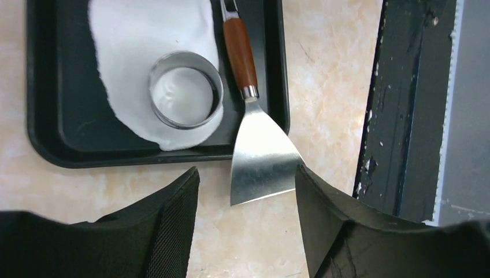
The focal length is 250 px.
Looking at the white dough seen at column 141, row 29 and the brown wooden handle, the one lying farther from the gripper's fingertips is the white dough.
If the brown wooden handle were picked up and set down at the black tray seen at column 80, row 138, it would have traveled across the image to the left.
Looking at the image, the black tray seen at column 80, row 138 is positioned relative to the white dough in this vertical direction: down.
